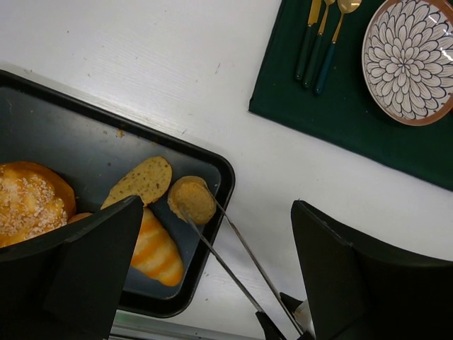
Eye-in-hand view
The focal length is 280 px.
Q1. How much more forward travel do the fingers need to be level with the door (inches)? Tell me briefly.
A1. There isn't a door in this view.

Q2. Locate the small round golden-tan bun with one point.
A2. (192, 200)

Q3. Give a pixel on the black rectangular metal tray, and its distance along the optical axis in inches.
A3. (64, 135), 13.8 in

